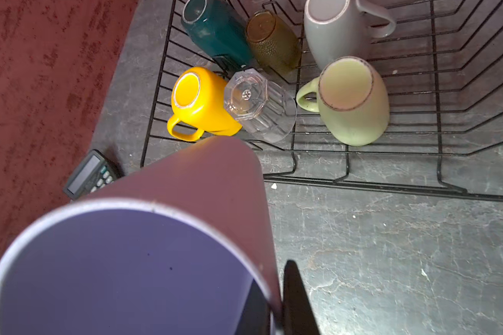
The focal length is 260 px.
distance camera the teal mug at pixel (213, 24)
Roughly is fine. 38 centimeters
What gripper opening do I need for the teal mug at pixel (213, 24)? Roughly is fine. 8 centimeters
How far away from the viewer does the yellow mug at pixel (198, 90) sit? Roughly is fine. 35 centimeters
